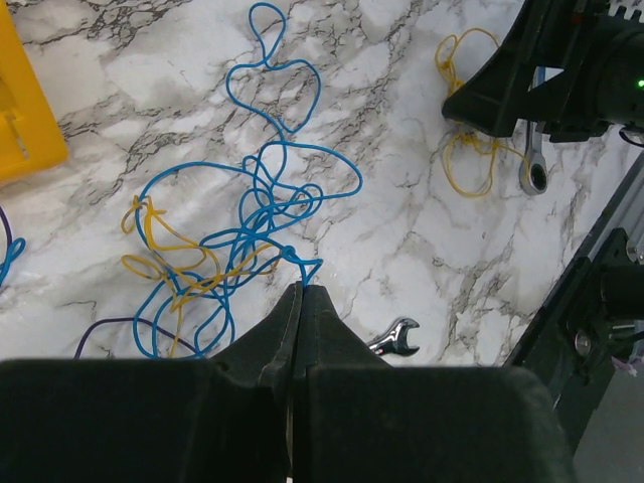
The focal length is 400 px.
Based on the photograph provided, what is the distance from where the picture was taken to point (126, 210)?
0.213 meters

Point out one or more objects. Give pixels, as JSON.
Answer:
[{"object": "dark strand", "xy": [117, 320]}]

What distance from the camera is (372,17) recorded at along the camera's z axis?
0.326m

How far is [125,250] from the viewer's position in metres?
0.210

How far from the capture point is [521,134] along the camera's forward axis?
423 mm

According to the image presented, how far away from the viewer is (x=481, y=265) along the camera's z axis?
36.3 cm

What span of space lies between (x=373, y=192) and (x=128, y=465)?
0.941ft

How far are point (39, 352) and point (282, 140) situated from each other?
0.183 meters

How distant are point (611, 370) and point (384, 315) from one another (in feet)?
1.144

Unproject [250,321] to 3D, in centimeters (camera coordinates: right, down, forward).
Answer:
(-4.6, 4.6, 24.2)

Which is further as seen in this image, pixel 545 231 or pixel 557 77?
pixel 545 231

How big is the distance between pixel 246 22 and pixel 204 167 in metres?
0.108

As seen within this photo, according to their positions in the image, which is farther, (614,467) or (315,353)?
(614,467)

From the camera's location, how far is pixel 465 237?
355mm

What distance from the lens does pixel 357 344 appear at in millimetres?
89

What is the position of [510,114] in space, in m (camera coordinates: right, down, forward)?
(0.137, -0.097, 0.288)

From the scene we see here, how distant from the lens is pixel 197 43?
0.244 metres

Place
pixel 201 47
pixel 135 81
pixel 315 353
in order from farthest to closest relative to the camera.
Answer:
pixel 201 47 → pixel 135 81 → pixel 315 353
